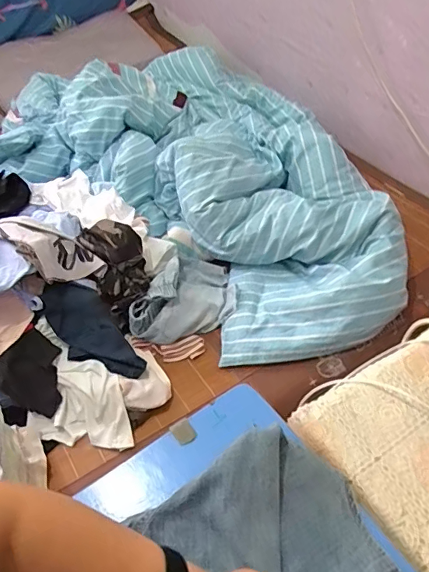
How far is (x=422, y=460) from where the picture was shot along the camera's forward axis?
0.57 meters

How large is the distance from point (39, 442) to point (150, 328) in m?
0.33

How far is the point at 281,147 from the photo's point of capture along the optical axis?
1.28 meters

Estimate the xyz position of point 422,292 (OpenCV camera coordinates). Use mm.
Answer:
(492, 18, 1141)

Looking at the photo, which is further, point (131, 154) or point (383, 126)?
point (383, 126)

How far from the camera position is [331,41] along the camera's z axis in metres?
1.42

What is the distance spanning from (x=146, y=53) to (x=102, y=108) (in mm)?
1181

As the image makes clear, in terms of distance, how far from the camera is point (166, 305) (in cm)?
105.6

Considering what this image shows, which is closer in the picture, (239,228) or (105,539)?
(105,539)

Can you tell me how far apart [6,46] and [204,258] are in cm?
144.3

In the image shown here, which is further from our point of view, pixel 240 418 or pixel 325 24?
pixel 325 24

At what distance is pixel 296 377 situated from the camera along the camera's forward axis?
1034 millimetres

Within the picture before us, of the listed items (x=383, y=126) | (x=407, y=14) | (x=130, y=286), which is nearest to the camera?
(x=130, y=286)

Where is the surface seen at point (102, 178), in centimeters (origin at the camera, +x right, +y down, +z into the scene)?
(-32.5, -30.9, 132.7)

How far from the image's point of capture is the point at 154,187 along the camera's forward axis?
1.25 m

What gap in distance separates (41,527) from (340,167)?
3.578 ft

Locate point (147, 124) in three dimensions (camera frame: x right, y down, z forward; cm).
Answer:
(-19.7, -46.6, 134.8)

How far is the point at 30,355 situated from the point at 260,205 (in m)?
0.63

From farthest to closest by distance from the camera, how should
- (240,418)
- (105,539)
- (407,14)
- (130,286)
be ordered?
(407,14) > (130,286) > (240,418) > (105,539)

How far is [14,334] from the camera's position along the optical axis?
0.96m

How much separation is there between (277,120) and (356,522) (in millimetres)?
1203

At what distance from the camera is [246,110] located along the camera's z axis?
57.57 inches

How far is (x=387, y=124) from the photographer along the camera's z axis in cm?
137.1
